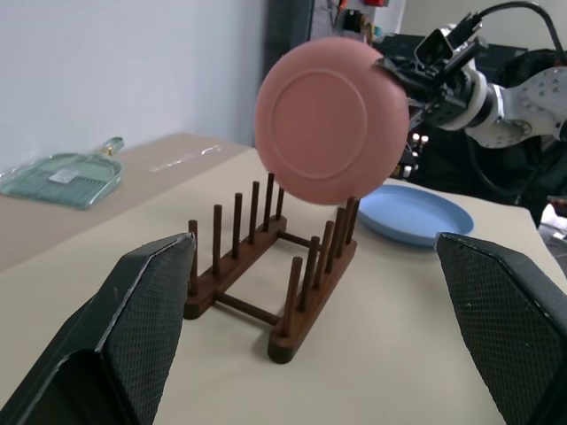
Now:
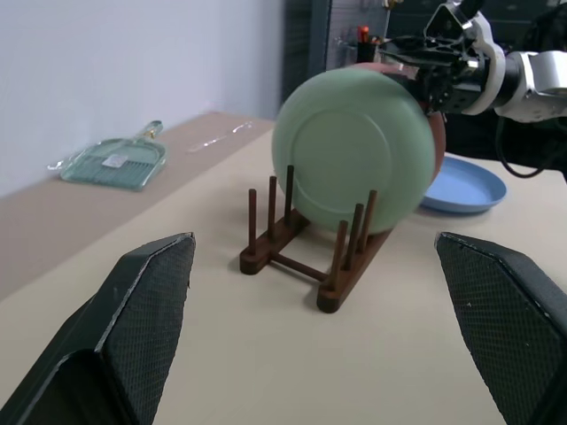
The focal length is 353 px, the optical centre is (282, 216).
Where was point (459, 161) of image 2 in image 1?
[428, 194]
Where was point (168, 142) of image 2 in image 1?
[127, 161]
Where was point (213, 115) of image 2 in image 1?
[183, 136]
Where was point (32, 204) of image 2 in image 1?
out of view
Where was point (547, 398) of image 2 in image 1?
on the gripper
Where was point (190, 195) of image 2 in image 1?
[141, 216]
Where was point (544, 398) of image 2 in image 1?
on the gripper
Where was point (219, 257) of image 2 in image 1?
hidden
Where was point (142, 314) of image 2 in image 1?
on the gripper
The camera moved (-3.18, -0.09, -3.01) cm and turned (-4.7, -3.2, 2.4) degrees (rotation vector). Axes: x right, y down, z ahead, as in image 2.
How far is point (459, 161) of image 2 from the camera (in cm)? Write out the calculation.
Same point in image 1: (428, 194)
Lens distortion: small
With the camera's turn undone = (428, 194) rotated by (4.7, 3.2, -2.4) degrees = (451, 157)
Parallax in x = 451 - 459 = -8 px, too small to triangulate
Estimated depth ≈ 63.8 cm
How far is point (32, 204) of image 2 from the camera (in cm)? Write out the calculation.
Same point in image 1: out of view, so can't triangulate
Estimated depth ≈ 48.4 cm
